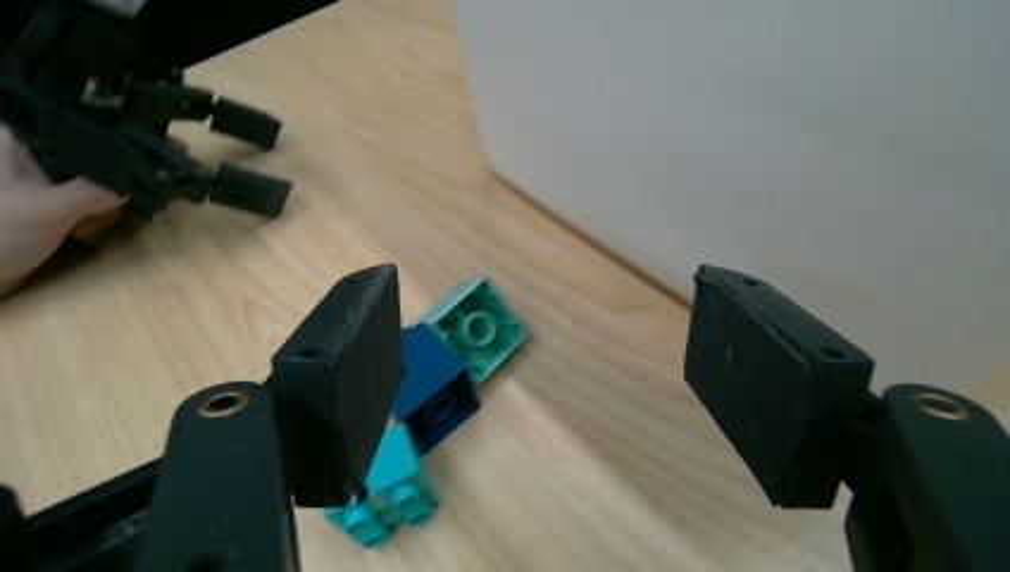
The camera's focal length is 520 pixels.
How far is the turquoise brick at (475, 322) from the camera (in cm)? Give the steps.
Actual size: about 3.4 cm
Opposite edges: (449, 294), (505, 355)
Size in the image = sqrt((505 - 449)^2 + (355 - 294)^2) = 83 px
Depth = focal length * actual size / size in the image = 520 * 3.4 / 83 = 21.3 cm
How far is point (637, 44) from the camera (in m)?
0.156
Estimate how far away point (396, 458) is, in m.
0.165
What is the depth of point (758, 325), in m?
0.082
